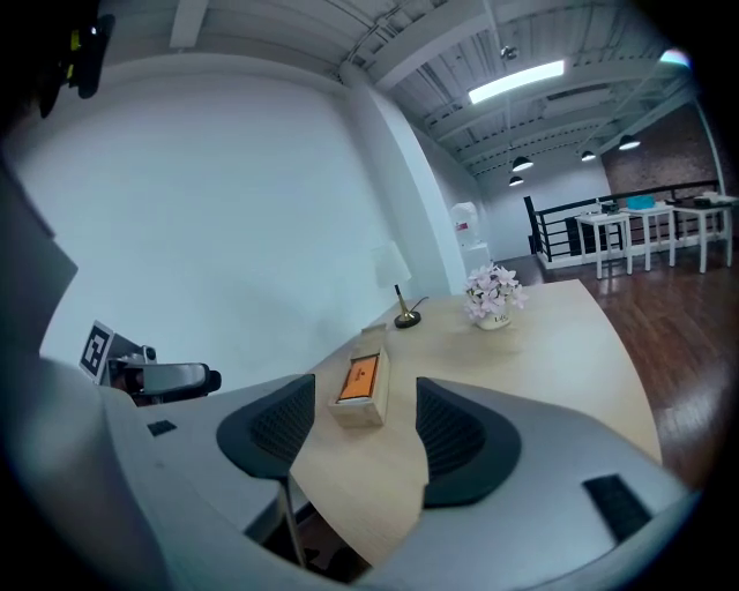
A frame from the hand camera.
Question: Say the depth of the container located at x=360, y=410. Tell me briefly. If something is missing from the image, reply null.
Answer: Depth: 33.2 centimetres.

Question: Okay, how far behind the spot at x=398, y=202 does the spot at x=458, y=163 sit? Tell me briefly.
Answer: About 245.6 centimetres.

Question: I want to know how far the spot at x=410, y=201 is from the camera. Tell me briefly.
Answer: It's 115.7 centimetres away.

